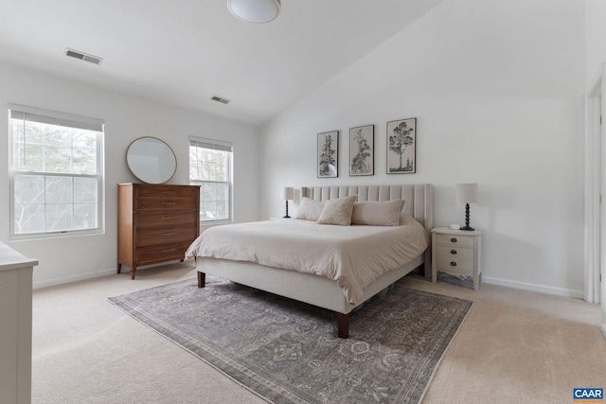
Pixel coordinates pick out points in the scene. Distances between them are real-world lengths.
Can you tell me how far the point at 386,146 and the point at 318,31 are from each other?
1765 mm

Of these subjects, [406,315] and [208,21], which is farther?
[208,21]

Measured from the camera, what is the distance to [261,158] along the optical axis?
5770 millimetres

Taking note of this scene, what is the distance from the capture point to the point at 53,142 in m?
3.33

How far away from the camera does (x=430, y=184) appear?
375 cm

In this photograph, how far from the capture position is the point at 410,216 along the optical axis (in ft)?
12.2

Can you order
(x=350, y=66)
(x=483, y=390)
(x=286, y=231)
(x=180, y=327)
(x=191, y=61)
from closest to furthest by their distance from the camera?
(x=483, y=390)
(x=180, y=327)
(x=286, y=231)
(x=191, y=61)
(x=350, y=66)

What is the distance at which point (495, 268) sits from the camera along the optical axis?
133 inches

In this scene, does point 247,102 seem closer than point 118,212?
No

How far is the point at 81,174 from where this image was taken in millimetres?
3533

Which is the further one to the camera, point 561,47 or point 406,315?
point 561,47

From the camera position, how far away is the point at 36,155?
3.21 metres

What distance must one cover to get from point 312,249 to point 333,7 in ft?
8.86

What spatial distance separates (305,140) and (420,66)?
210 cm

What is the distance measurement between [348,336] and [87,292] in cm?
282

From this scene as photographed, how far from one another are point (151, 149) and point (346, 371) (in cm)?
385

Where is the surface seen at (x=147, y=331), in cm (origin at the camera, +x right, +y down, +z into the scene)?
(-121, 101, 222)

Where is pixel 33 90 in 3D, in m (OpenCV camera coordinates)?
(-2.96, -1.23, 3.14)

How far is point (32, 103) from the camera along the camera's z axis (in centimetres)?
313

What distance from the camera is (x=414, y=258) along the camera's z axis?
10.4 ft

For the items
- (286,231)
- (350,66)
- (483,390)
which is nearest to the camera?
(483,390)

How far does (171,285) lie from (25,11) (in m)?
2.91

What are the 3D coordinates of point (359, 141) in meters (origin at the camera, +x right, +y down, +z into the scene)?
(0.87, -0.93, 4.40)
